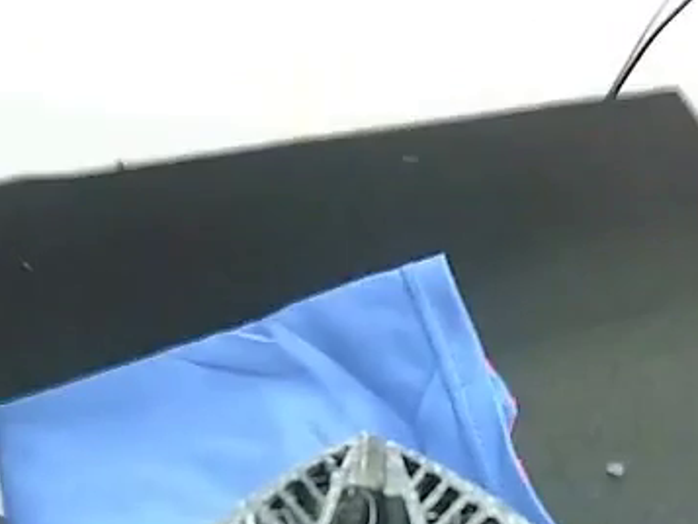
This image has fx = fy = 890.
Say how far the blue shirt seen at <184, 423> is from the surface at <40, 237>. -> about 16.7 centimetres
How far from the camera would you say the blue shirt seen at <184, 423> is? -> about 33.3 centimetres
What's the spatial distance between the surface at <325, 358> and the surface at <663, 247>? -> about 24.4 centimetres
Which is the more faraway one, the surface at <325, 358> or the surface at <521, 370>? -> the surface at <521, 370>
